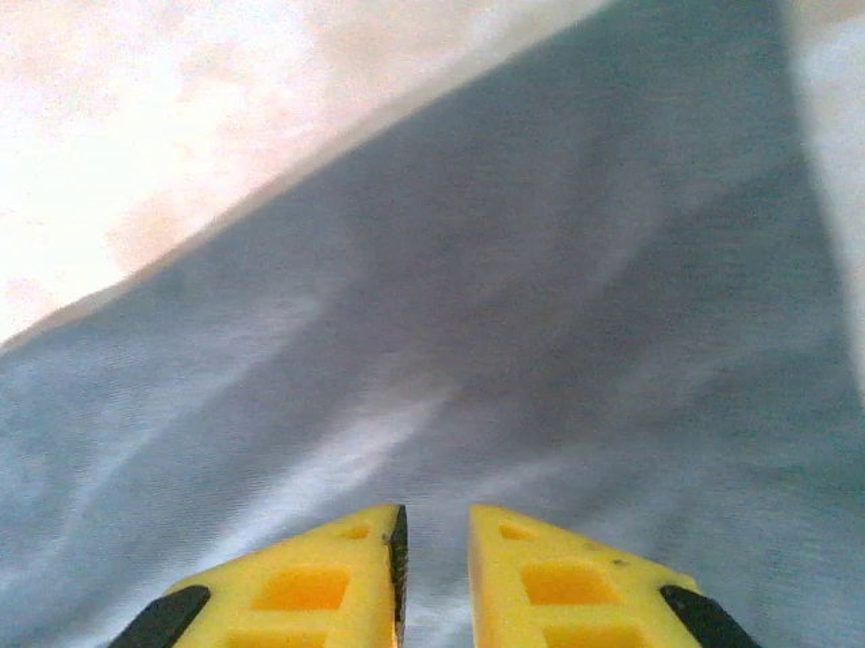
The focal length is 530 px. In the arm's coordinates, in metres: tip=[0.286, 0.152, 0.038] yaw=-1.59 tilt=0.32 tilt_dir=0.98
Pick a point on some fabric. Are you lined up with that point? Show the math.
Fabric: at (554, 303)
Where the gripper would land: (470, 449)
Error right in the image ≈ 0.017 m
Error up in the image ≈ 0.035 m
Image right, in the arm's axes = (cos(yaw), sin(yaw)) = (cos(-1.59), sin(-1.59)) = (-0.019, -1.000)
Image up, in the arm's axes = (-sin(yaw), cos(yaw)) = (1.000, -0.019)
Move = error right × image right + error up × image up = 0.017 × (-0.019, -1.000) + 0.035 × (1.000, -0.019) = (0.035, -0.018) m
New position = tip + move = (0.286, 0.152) + (0.035, -0.018) = (0.321, 0.134) m
Length of the move = √(0.035² + (-0.018)²) = 0.039 m
Lined up (within 0.02 m)? 0.039 ≥ 0.02, so no
